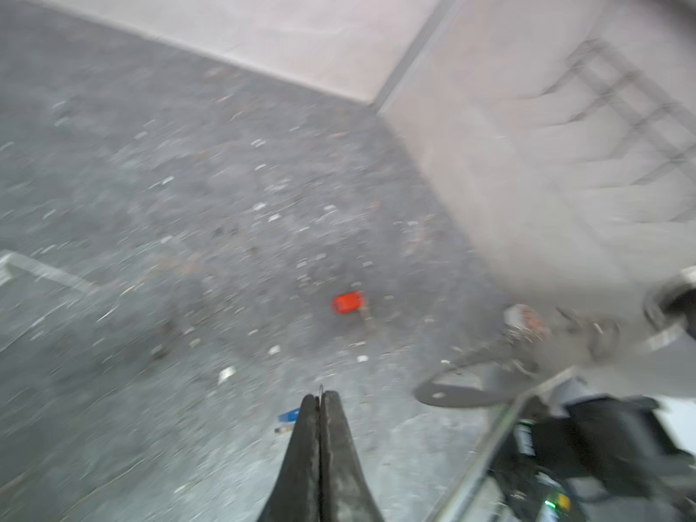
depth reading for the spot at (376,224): 52.8cm
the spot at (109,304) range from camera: 22.9cm
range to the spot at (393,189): 63.8cm
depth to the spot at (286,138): 50.5cm
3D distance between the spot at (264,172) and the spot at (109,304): 26.3cm
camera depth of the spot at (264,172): 42.5cm
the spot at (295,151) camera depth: 50.4cm
